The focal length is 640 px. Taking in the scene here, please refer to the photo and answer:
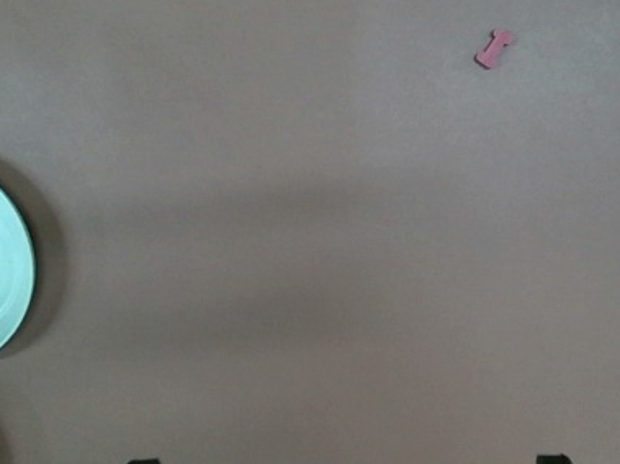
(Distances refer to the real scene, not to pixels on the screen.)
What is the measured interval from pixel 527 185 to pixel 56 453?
1.651ft

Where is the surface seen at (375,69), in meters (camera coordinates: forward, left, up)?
(0.528, -0.055, 0.136)

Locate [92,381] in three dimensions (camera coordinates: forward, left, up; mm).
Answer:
(613, 199, -138)

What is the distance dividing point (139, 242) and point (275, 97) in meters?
0.18

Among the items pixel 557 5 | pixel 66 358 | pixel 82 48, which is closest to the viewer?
pixel 557 5

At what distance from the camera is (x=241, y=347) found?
0.58 metres

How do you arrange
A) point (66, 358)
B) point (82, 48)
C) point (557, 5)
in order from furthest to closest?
point (66, 358) → point (82, 48) → point (557, 5)

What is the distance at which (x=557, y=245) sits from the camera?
1.724 ft

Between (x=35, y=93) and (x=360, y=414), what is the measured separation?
40.1 centimetres

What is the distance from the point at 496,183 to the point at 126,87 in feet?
1.07

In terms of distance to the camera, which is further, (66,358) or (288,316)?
(66,358)

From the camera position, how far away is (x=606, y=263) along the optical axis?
20.52 inches

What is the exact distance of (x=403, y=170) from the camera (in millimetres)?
537

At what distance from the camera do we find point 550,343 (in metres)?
0.54

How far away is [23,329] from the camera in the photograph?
0.61 m

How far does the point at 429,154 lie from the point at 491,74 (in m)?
0.08

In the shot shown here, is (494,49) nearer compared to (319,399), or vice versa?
(494,49)

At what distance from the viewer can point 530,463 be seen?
0.56m

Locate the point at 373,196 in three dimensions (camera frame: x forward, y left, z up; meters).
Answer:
(0.545, -0.056, 0.030)

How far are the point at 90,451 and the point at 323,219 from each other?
316 mm

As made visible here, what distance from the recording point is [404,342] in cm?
56.0

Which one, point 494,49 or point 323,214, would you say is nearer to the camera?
point 494,49

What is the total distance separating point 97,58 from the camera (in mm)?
564
